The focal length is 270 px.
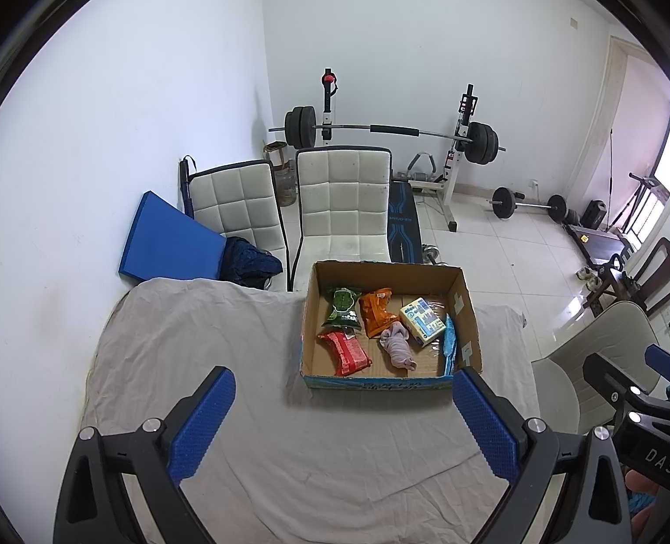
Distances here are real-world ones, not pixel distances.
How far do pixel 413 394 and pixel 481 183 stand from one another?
237.4 cm

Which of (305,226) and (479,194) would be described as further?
(479,194)

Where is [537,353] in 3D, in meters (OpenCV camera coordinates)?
(1.227, 0.470, 1.234)

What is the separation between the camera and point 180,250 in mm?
859

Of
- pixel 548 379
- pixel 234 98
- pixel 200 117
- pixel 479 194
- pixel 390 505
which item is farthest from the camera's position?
pixel 479 194

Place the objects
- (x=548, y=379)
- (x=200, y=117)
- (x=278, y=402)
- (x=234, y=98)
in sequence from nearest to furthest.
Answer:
(x=278, y=402) < (x=548, y=379) < (x=200, y=117) < (x=234, y=98)

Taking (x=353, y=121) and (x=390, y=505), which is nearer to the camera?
(x=390, y=505)

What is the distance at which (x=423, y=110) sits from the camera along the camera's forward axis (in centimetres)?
176.4

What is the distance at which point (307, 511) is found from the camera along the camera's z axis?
34.0 centimetres

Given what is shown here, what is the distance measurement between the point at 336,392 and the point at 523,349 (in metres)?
0.479

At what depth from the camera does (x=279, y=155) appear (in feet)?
6.103

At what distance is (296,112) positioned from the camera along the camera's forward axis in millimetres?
1553

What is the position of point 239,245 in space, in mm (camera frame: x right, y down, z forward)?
(-409, -116, 1095)

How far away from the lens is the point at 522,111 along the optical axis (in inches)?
61.17

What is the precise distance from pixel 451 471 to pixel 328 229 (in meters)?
1.074

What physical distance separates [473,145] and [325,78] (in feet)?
3.645

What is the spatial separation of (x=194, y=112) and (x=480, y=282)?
6.217 ft

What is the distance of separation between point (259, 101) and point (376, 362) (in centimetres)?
189.6

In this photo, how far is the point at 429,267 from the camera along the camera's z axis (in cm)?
56.8

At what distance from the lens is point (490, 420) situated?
7.3 cm

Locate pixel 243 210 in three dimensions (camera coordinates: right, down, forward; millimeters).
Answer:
(-386, -266, 1077)

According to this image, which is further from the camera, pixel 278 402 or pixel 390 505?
pixel 278 402

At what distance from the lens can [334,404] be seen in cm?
48.8
